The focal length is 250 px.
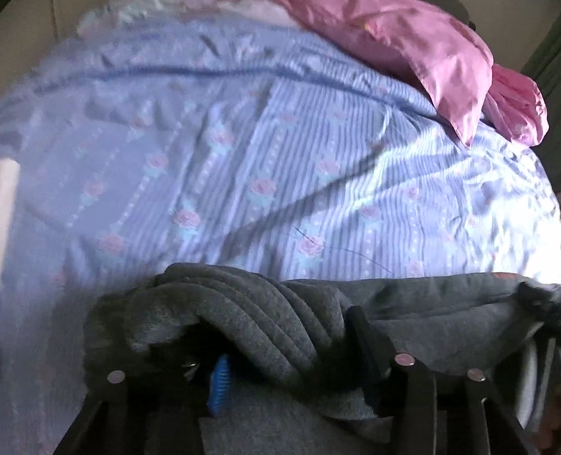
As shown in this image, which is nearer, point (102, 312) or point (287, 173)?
point (102, 312)

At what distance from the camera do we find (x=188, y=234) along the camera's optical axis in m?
0.182

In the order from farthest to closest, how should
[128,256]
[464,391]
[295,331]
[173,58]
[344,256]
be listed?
1. [173,58]
2. [344,256]
3. [128,256]
4. [295,331]
5. [464,391]

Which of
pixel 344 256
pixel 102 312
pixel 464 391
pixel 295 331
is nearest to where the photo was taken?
pixel 464 391

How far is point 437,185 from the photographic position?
260 millimetres

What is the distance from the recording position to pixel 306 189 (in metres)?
0.215

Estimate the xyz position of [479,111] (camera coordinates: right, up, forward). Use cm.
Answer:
(35.3, 22.3, 31.4)

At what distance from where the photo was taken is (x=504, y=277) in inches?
7.38

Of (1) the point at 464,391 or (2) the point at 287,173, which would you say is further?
(2) the point at 287,173

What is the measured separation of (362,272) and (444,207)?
0.151 metres

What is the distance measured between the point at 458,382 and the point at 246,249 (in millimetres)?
156

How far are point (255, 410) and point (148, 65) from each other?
1.301ft

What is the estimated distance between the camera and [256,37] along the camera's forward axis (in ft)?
1.000

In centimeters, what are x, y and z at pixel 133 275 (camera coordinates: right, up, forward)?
(-10.9, -3.3, 16.1)

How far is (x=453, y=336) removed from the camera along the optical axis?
13.7cm

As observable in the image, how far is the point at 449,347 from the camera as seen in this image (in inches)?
5.34

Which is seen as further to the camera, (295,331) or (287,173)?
(287,173)

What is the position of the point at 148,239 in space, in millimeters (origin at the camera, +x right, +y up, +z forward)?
(-101, -7, 174)

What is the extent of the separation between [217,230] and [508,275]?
0.307 metres

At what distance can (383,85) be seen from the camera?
11.96 inches

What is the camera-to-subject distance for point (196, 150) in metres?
0.215

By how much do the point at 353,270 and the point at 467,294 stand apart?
0.363ft

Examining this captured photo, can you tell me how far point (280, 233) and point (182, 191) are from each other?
8.9 cm
